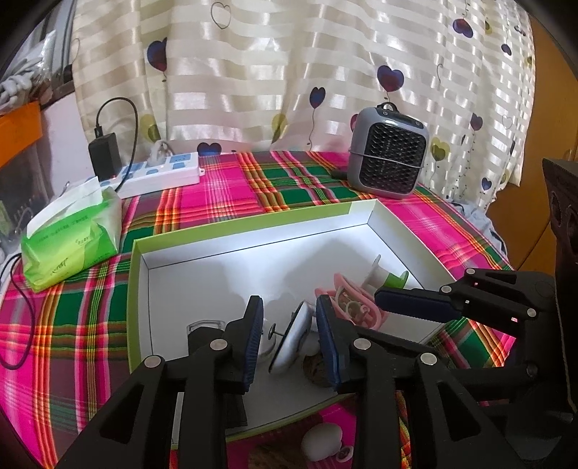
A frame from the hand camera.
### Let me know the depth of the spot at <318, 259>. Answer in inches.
7.9 in

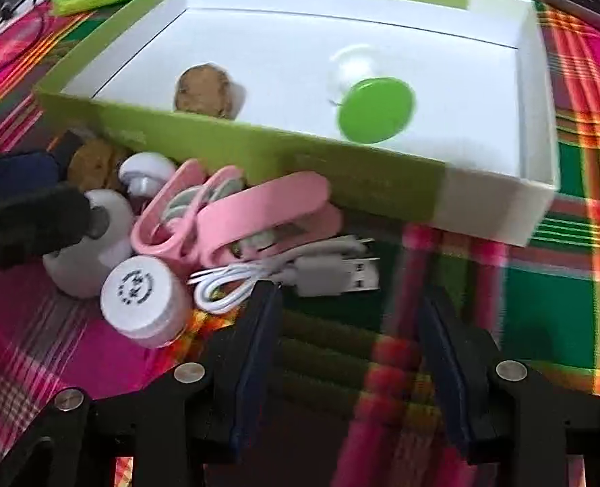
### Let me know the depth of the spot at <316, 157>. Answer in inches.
5.4 in

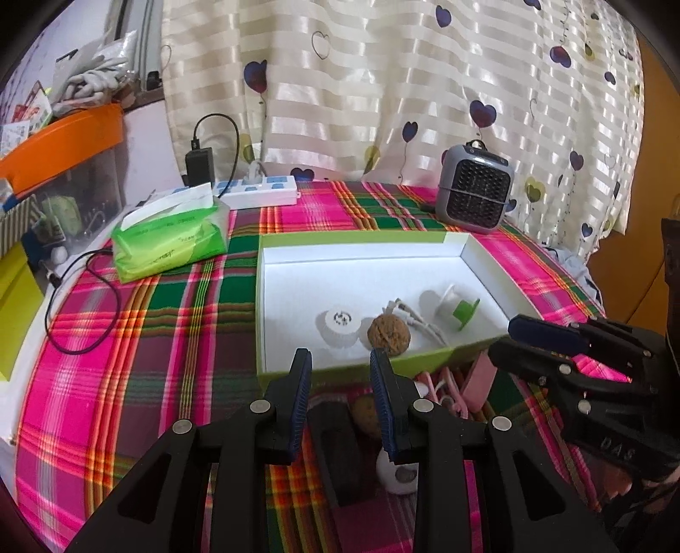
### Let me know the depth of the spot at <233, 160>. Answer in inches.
15.9 in

